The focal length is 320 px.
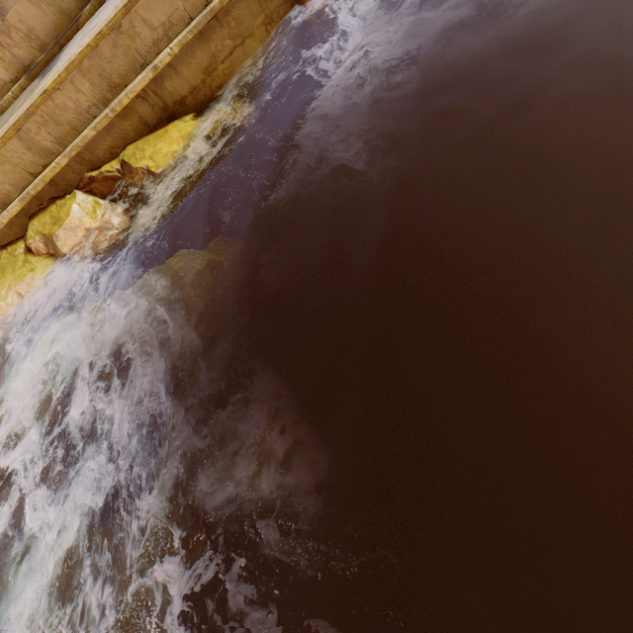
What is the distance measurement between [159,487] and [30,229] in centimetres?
567

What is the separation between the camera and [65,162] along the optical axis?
5480mm

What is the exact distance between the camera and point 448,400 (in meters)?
2.75

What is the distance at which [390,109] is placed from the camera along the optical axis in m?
4.67

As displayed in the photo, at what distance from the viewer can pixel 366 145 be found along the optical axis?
459 cm

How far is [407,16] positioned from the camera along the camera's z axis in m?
5.44

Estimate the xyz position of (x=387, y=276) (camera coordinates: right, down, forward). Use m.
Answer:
(0.79, -0.45, 3.54)

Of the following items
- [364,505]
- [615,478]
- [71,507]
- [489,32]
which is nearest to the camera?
[615,478]

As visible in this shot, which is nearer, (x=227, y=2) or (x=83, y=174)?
(x=227, y=2)

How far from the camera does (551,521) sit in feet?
7.07

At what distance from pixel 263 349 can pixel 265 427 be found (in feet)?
3.41

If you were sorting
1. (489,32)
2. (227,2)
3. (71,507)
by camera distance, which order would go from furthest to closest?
(227,2) > (489,32) > (71,507)

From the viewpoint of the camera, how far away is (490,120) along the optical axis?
3750 mm

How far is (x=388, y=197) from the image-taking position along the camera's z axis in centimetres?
400

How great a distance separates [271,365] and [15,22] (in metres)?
7.97

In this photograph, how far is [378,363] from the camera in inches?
125

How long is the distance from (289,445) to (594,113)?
445 centimetres

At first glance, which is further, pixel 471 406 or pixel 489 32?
pixel 489 32

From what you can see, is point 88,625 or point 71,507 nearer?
point 88,625

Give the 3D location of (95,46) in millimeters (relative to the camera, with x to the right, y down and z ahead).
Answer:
(-3285, -4005, 4703)

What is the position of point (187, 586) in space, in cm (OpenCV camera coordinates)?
(-112, 235, 276)

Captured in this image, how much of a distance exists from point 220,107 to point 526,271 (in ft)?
18.9

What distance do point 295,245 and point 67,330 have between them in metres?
4.32
